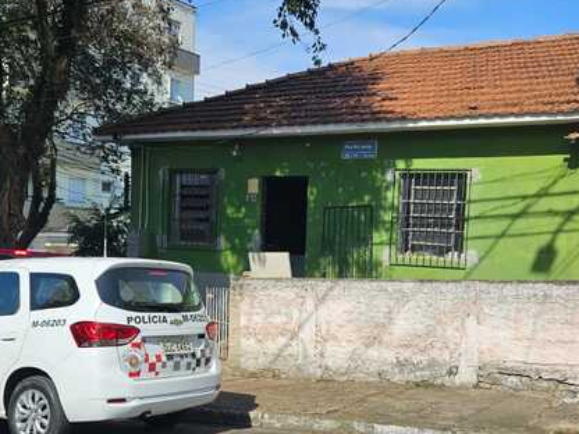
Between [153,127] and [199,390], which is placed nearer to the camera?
[199,390]

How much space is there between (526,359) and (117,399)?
5101mm

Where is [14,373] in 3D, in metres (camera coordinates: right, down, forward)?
(-2.44, 1.39, 7.89)

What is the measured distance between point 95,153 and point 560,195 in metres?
13.6

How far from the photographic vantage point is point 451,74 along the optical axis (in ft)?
50.4

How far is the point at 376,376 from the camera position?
445 inches

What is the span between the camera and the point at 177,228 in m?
16.2

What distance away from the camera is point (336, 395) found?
10.5m

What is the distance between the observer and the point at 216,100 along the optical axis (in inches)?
662

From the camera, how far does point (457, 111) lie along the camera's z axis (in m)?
13.4

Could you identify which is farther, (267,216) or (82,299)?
(267,216)

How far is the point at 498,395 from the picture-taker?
403 inches

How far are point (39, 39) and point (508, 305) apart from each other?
26.3 feet

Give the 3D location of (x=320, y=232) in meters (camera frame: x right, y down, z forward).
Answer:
(0.52, 0.27, 14.87)

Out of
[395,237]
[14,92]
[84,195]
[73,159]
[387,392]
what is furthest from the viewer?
[84,195]

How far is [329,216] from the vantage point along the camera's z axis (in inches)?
582

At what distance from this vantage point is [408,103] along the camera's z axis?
14396mm

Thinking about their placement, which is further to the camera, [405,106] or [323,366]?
[405,106]

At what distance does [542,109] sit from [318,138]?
3685mm

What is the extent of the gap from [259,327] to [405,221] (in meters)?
3.35

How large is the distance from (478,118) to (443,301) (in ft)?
11.0

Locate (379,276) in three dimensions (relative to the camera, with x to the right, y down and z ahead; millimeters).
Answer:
(1429, 948, 14300)

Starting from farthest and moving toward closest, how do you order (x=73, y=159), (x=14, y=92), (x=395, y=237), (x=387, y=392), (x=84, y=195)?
(x=84, y=195)
(x=73, y=159)
(x=14, y=92)
(x=395, y=237)
(x=387, y=392)
